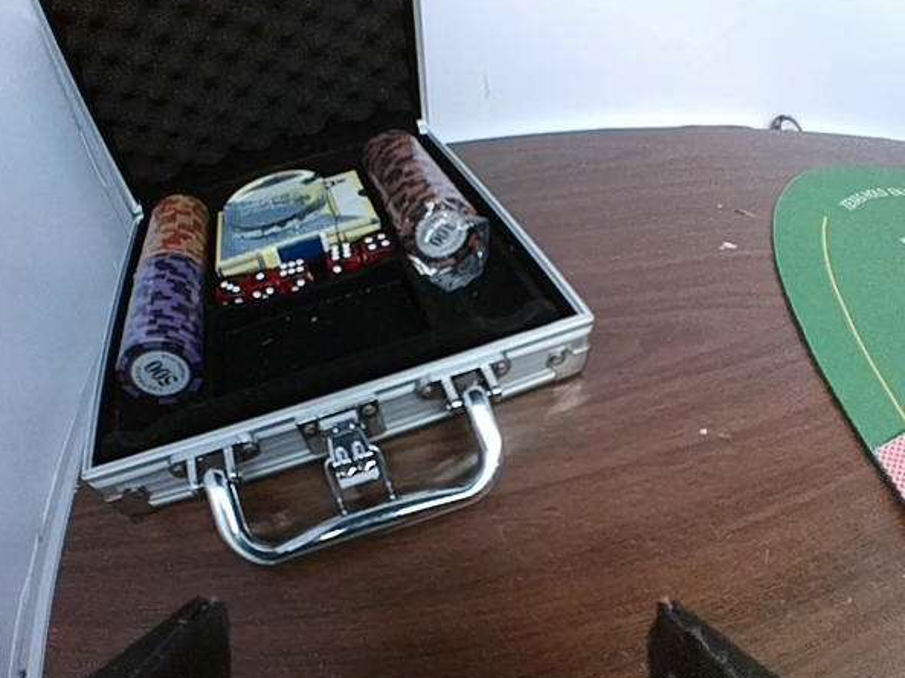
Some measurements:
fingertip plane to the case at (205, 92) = 239 millimeters
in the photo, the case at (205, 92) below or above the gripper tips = above
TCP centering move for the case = 139 millimeters to the left / 133 millimeters up
